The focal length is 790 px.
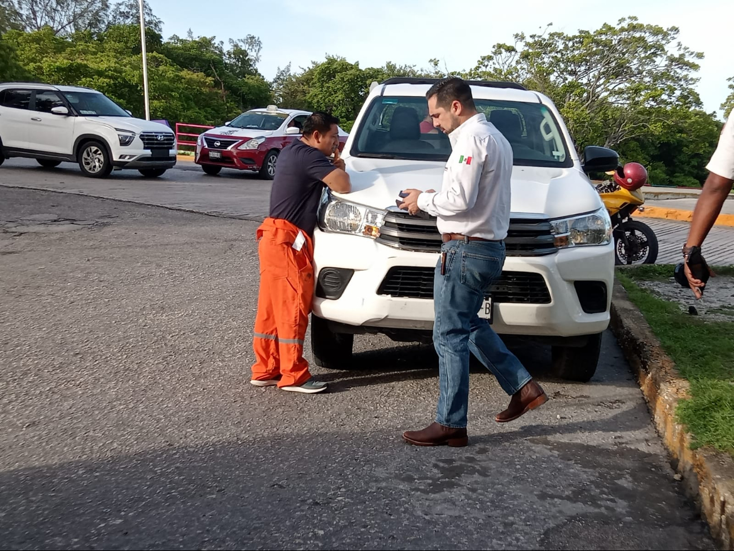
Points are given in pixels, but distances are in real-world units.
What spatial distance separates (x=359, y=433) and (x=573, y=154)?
2.93m

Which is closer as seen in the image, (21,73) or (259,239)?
(259,239)

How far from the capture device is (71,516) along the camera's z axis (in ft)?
10.2

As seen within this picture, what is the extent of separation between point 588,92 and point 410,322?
37609mm

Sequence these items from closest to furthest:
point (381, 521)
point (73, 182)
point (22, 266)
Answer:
point (381, 521) → point (22, 266) → point (73, 182)

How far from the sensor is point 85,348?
5.43 m

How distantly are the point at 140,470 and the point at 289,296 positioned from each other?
146 cm

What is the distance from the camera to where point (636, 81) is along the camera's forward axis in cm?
3859

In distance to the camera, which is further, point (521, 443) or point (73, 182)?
point (73, 182)

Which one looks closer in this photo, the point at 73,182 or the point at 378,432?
the point at 378,432

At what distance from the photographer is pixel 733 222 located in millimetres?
13766

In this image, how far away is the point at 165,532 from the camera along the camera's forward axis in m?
2.98

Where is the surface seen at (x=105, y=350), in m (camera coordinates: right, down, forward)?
(-1.79, 0.51, 5.41)

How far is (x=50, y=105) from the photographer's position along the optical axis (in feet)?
53.9

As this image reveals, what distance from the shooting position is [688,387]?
4.46 meters

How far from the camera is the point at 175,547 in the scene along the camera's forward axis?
288 centimetres

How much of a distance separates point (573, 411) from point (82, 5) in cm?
7981

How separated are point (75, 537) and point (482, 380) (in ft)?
9.42

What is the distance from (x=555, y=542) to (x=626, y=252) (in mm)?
6384

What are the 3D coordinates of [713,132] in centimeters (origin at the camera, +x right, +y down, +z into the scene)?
(2269, -936, 5178)

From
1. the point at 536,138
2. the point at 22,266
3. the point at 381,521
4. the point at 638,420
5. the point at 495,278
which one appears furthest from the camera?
the point at 22,266

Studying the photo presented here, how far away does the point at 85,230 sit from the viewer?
32.9 feet

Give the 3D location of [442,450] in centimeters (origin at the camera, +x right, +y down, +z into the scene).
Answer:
(37, 87, 392)
